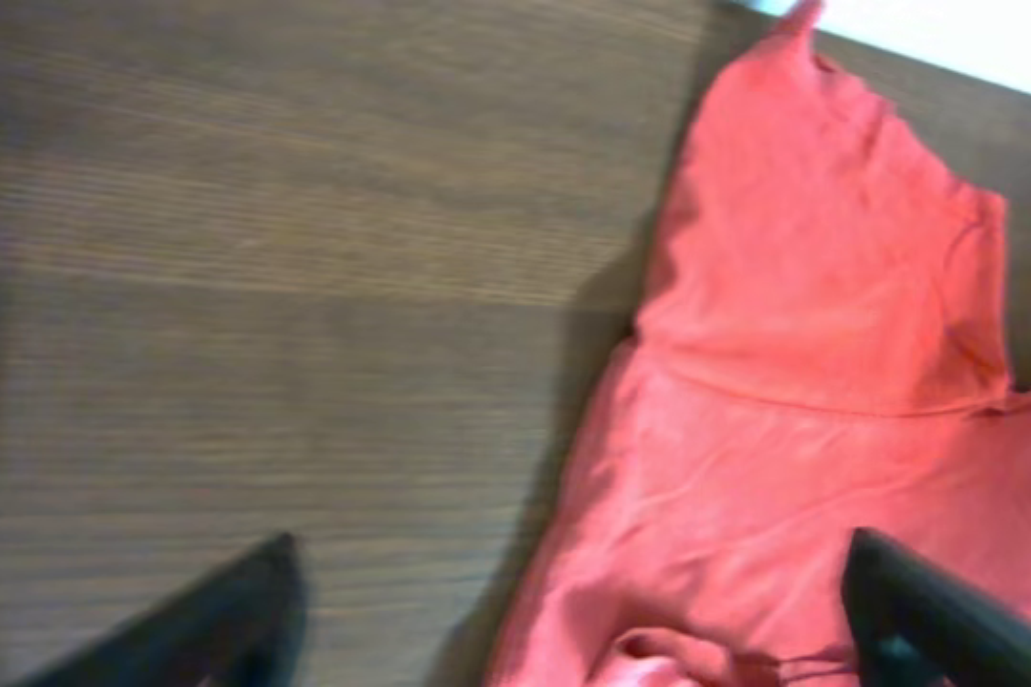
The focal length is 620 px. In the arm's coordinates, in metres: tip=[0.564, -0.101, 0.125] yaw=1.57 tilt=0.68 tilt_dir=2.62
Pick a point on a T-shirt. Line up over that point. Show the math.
T-shirt: pixel (808, 411)
Where the gripper would land: (432, 483)
Gap right in the image ~ 0.165 m
Gap up in the image ~ 0.027 m
Image right, in the arm's axes = (cos(yaw), sin(yaw)) = (cos(1.57), sin(1.57)) = (0.001, 1.000)
Image up, in the arm's axes = (-sin(yaw), cos(yaw)) = (-1.000, 0.001)
Move = gap right * image right + gap up * image up = 0.165 * (0.001, 1.000) + 0.027 * (-1.000, 0.001) = (-0.027, 0.165) m
Goal = tip + move = (0.564, -0.101) + (-0.027, 0.165) = (0.537, 0.064) m
Distance to move = sqrt((-0.027)**2 + 0.165**2) = 0.167 m
Lined up already (within 0.02 m)? 0.167 >= 0.02, so no
